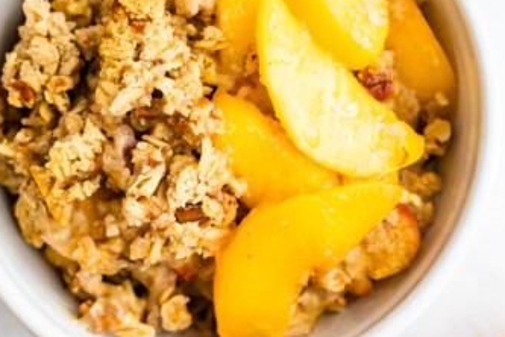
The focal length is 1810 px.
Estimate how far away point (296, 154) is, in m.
0.434
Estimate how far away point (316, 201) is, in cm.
42.8
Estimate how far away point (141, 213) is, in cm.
42.9
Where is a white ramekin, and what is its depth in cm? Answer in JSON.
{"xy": [2, 22], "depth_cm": 45.6}
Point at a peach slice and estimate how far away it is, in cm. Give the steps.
Pixel: (326, 100)
Edges: (258, 12), (390, 170)
Size in the image = √((390 - 258)² + (170 - 12)²) = 206 px
Actual size ≈ 4.9 cm
Distance = focal length · actual size / size in the image = 1810 · 4.9 / 206 = 43.1 cm
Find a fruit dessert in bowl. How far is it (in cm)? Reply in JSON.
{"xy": [213, 119], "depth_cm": 43.1}
